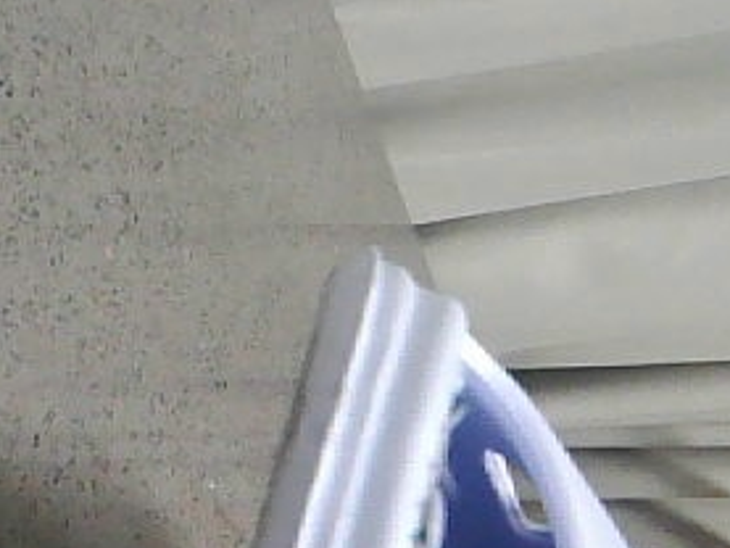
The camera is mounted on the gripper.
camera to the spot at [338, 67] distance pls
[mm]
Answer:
Close to 680mm.
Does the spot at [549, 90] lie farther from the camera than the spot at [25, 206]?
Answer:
yes
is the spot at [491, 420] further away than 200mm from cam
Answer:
no
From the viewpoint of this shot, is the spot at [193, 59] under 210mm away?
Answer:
no
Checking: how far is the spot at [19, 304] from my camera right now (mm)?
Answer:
Roughly 354mm.
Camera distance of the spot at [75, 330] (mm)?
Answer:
The depth is 385mm.
